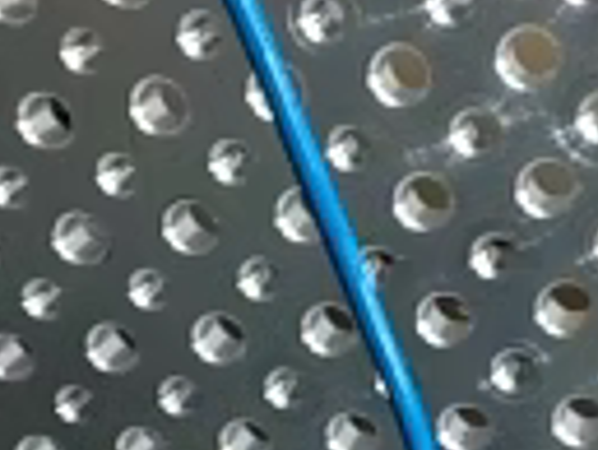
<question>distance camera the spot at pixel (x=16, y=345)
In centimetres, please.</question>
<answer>25.6 centimetres</answer>
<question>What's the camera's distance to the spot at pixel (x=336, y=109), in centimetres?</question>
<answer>22.1 centimetres</answer>
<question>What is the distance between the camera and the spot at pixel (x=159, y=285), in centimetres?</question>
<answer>24.4 centimetres</answer>
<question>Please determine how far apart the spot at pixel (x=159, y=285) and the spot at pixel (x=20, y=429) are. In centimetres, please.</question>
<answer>4.0 centimetres</answer>
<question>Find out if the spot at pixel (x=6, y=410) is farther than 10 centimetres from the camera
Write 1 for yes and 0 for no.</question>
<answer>1</answer>
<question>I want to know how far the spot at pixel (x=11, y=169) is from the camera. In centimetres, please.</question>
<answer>24.2 centimetres</answer>
